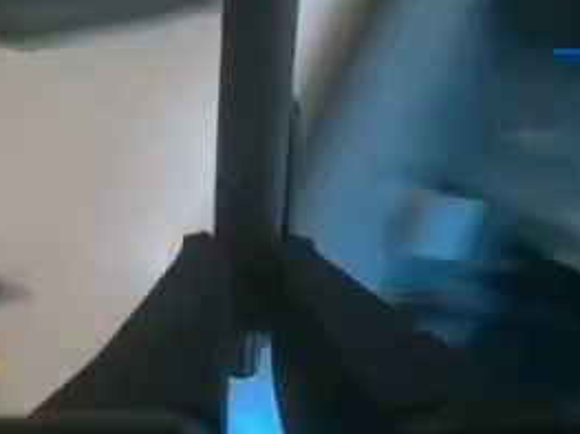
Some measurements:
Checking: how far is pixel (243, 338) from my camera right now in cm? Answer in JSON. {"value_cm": 9.2}
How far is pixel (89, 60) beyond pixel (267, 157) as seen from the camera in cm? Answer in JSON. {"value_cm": 20.3}
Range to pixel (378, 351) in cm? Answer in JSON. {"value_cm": 7.3}
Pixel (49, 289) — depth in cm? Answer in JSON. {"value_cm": 34.5}
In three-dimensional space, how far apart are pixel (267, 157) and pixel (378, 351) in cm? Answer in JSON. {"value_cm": 2.9}
